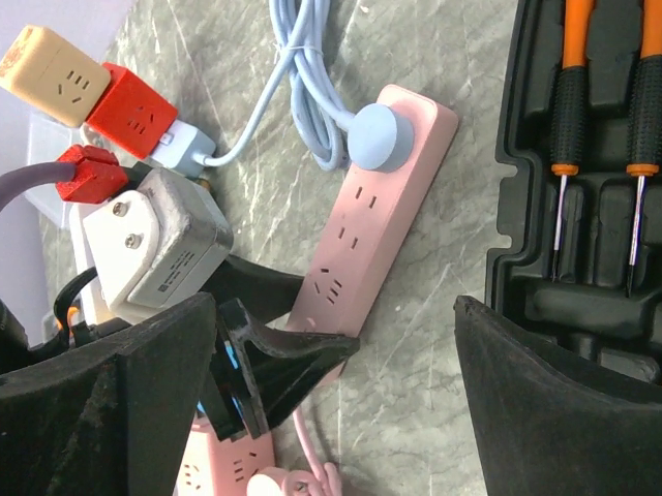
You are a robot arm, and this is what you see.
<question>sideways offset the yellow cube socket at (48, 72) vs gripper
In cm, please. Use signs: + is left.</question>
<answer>+22.9</answer>
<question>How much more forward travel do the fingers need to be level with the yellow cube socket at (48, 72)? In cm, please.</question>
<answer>24.1</answer>
